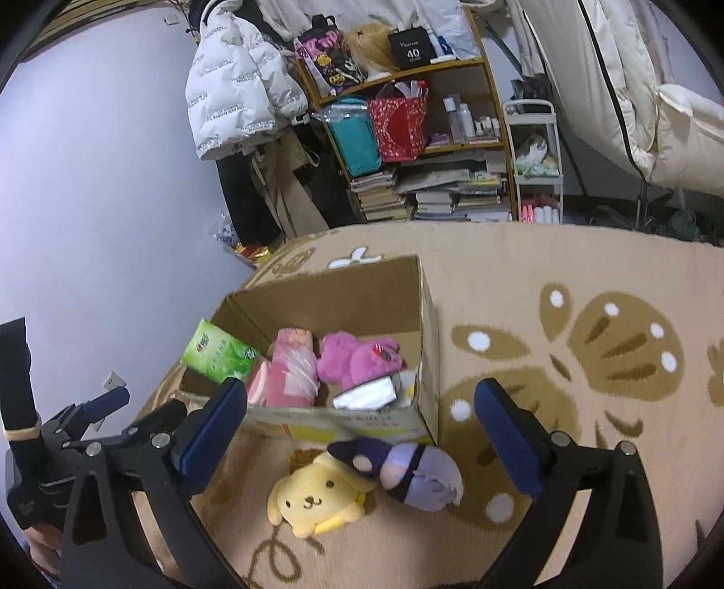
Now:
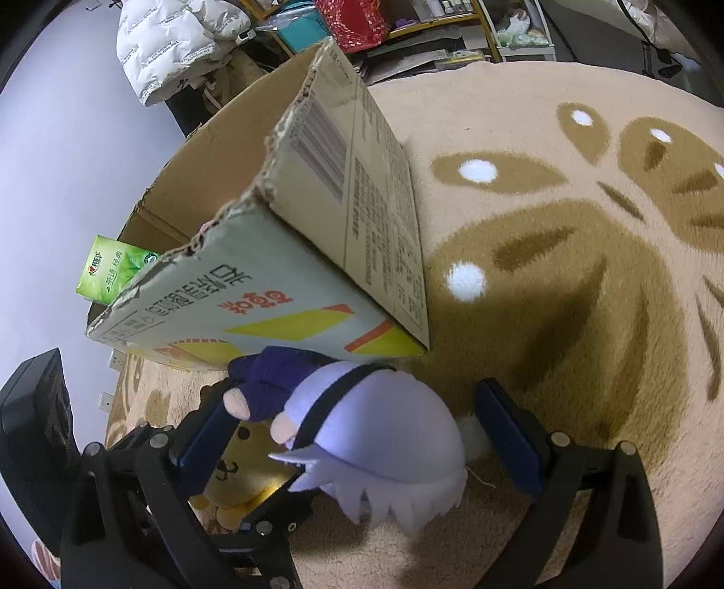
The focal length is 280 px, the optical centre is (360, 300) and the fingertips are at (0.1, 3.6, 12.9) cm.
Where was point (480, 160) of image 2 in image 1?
[481, 332]
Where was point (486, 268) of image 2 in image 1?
[472, 404]
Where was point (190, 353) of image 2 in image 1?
[288, 430]
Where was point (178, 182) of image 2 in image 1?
[274, 297]
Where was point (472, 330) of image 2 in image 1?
[460, 436]
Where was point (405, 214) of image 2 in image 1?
[434, 365]
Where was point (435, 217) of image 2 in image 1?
[449, 368]
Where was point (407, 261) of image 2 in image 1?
[433, 397]
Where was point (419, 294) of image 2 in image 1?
[436, 415]
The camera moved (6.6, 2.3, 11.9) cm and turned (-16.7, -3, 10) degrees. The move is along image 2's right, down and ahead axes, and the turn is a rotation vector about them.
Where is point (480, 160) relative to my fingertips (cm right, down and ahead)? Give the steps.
In image 1: (481, 332)
Lens distortion: too large to triangulate
Depth ~ 16.4 cm
Right of the camera ~ 8.4 cm
Down from the camera ~ -9.8 cm
From the fingertips = (right, down, depth) - fingertips = (8.4, -9.8, 16.4) - (0.1, 3.6, 12.9) = (8.3, -13.4, 3.5) cm
Would closing now pinch that exact spot? no
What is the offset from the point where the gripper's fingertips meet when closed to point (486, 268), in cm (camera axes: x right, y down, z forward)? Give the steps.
In image 1: (472, 404)
Lens distortion: too large to triangulate
Depth ~ 13.0 cm
Right of the camera ~ 6.3 cm
Down from the camera ~ -1.6 cm
From the fingertips = (right, down, depth) - fingertips = (6.3, -1.6, 13.0) - (0.1, 3.6, 12.9) = (6.2, -5.2, 0.1) cm
Would closing now pinch that exact spot? no
